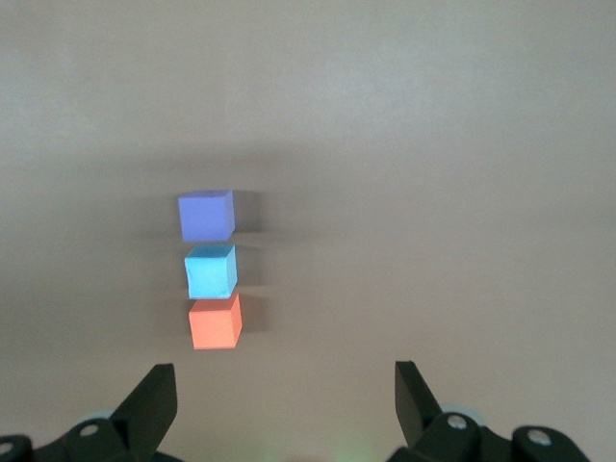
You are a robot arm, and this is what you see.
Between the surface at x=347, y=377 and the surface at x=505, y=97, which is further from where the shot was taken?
The surface at x=347, y=377.
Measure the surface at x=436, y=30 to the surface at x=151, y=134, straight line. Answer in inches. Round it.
16 inches.
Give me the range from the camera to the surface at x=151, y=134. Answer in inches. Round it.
21 inches.
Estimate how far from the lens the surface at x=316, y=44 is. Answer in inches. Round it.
19 inches.
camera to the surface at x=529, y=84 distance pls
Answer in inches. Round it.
20 inches.
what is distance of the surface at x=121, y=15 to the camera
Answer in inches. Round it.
19 inches.
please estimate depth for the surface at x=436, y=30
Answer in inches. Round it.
19 inches.
